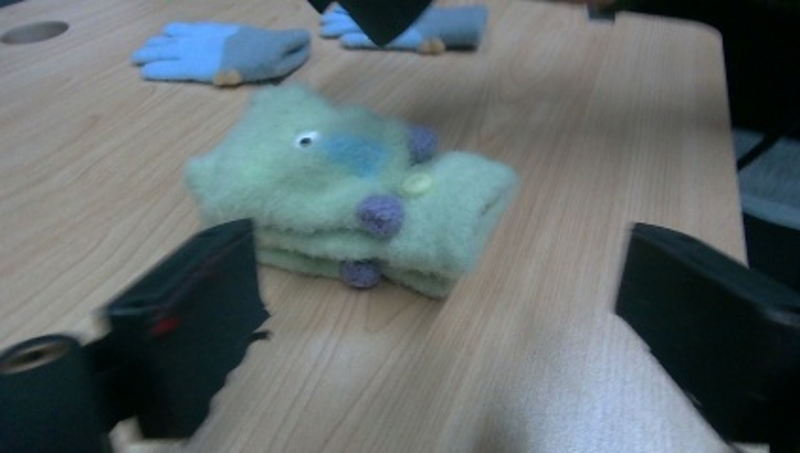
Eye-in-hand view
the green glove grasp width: 0.067 m
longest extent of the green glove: 0.108 m
